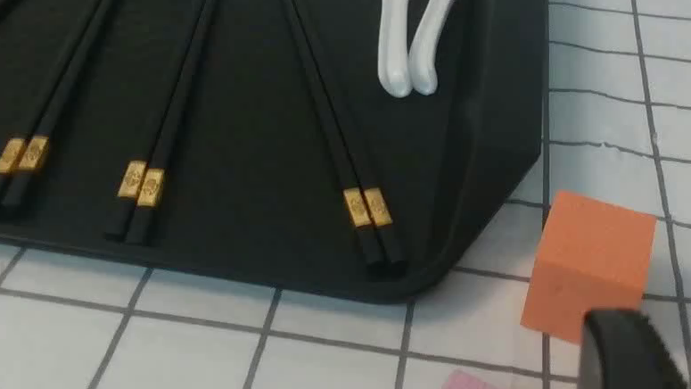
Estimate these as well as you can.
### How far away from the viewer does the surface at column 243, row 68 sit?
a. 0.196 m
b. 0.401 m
b. 0.401 m

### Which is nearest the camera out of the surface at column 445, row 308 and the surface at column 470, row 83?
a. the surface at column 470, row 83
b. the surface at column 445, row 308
b. the surface at column 445, row 308

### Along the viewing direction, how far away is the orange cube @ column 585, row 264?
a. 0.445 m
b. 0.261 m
b. 0.261 m

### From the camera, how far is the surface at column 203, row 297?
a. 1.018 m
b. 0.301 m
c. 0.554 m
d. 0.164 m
b. 0.301 m

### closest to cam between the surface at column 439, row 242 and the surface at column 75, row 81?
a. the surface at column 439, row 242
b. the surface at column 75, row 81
a. the surface at column 439, row 242

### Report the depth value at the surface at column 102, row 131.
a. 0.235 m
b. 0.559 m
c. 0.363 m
c. 0.363 m

